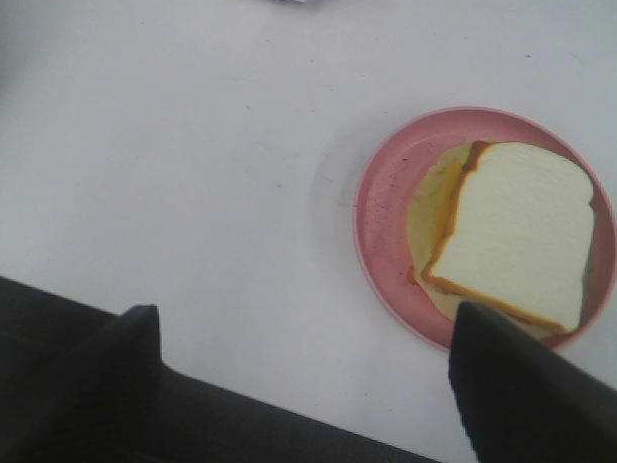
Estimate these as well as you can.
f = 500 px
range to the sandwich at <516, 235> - 0.37 m
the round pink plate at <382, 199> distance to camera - 0.42 m
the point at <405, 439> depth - 0.37 m
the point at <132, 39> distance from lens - 0.47 m
